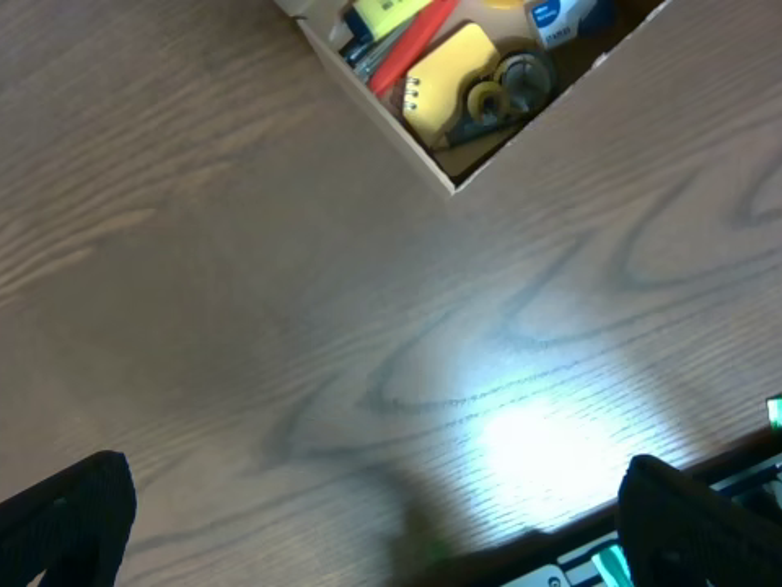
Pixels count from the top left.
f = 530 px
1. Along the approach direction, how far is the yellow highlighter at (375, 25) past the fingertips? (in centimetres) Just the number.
34.2
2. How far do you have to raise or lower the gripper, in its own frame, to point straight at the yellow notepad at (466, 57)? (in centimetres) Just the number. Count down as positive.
-5.9
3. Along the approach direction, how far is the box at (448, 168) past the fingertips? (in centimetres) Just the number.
31.1
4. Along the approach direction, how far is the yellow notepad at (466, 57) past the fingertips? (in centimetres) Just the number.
33.7
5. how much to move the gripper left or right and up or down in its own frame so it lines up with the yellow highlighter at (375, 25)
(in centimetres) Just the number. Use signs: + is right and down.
0.3, -7.9
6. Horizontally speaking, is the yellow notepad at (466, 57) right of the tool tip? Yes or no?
yes
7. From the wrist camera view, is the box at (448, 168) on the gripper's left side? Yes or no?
no
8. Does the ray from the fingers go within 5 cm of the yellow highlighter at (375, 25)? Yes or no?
no
